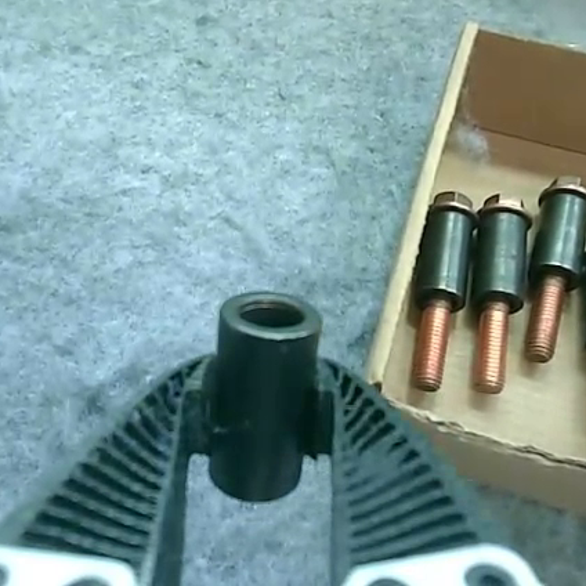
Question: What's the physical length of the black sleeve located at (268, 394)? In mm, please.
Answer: 40 millimeters

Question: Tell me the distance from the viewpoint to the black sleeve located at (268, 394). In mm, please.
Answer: 115 millimeters

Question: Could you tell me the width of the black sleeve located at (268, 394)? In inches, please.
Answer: 0.8 inches

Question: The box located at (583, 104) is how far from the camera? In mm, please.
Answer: 245 millimeters

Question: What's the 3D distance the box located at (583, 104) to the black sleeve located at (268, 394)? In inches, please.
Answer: 7.7 inches

